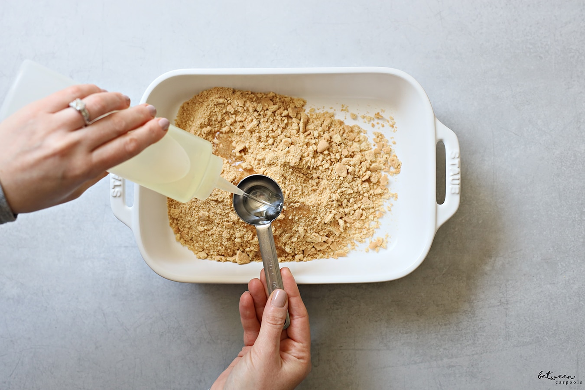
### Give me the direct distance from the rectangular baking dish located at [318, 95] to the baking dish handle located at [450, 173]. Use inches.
Approx. 5.9 inches.

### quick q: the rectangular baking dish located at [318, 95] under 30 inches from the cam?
Yes.

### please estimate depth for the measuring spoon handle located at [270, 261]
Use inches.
Approx. 16.5 inches.

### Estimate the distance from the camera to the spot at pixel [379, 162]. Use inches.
Approx. 18.2 inches.

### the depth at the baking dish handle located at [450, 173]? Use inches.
Approx. 16.9 inches.

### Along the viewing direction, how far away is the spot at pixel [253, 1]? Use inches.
Approx. 18.9 inches.

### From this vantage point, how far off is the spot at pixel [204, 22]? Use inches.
Approx. 18.9 inches.

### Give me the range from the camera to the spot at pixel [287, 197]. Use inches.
Approx. 17.3 inches.

